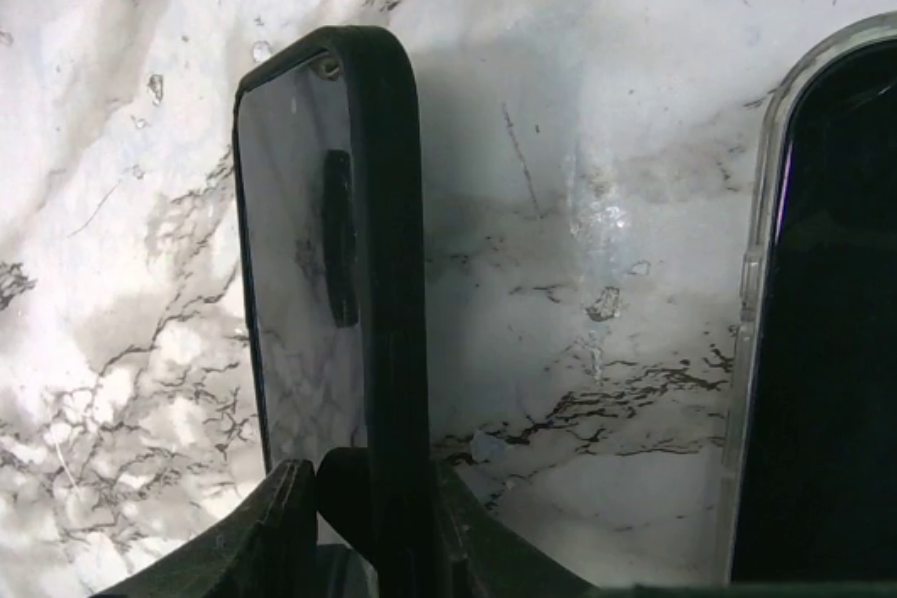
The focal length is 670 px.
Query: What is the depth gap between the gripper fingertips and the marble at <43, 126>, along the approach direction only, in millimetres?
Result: 126 millimetres
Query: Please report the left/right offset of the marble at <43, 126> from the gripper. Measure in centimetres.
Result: 11.0 centimetres left
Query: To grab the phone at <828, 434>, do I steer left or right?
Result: right
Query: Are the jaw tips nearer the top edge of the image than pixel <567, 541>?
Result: yes
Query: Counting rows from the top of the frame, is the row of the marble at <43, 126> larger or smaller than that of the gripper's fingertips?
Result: smaller
